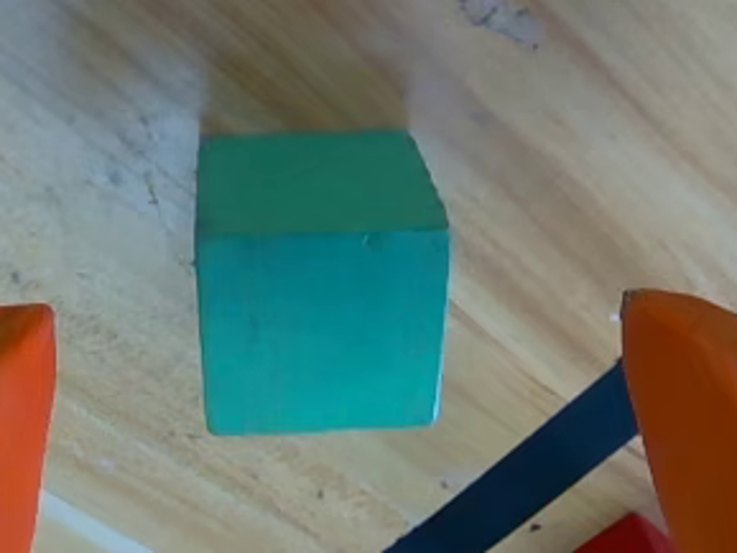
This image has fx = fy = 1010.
[request] For this image, is the camera closer to pixel x=628, y=462 or not, when compared with pixel x=342, y=77?
[reply] No
[request] Give me the range from the camera to pixel x=286, y=380. Reply in plain English.
[reply] The range from the camera to pixel x=286, y=380 is 6.7 in.
[request] Along the viewing direction, how far away is pixel x=93, y=531? Reply in plain English.
[reply] The depth of pixel x=93, y=531 is 9.3 in.
[request] How far back from the lens is pixel x=518, y=52? Reply in plain English.
[reply] The camera sees pixel x=518, y=52 at a depth of 7.4 in.
[request] So how far away from us is pixel x=312, y=533 in this picture? Reply in plain English.
[reply] The z-distance from the camera to pixel x=312, y=533 is 9.6 in.
